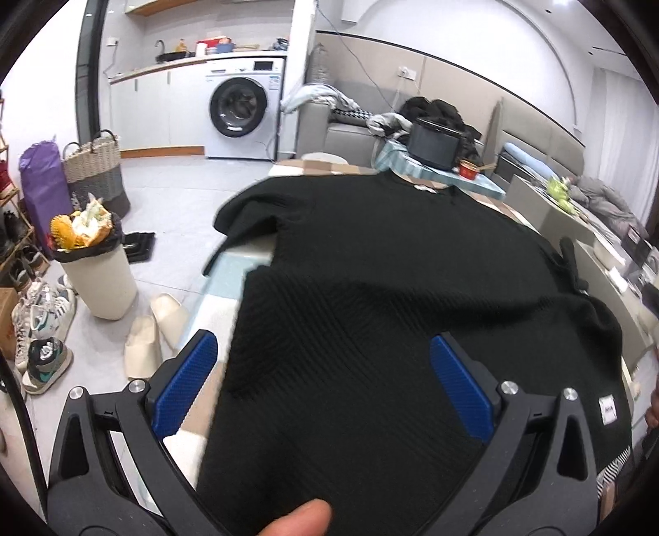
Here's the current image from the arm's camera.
what is distance of the washing machine seen at (240, 109) to the camera
Use cm. No need to be exact. -> The depth is 202 centimetres.
what is distance of the surface at (160, 275) to the camera
Use cm. No need to be exact. -> The depth is 105 centimetres.
what is distance of the surface at (171, 151) to the camera
Use cm. No need to be exact. -> The depth is 236 centimetres.
what is distance of the surface at (467, 236) to the camera
Use cm. No need to be exact. -> The depth is 42 centimetres.
what is distance of the surface at (186, 111) to the camera
Use cm. No need to be exact. -> The depth is 204 centimetres.
what is distance of the surface at (360, 99) to the camera
Use cm. No need to be exact. -> The depth is 227 centimetres.
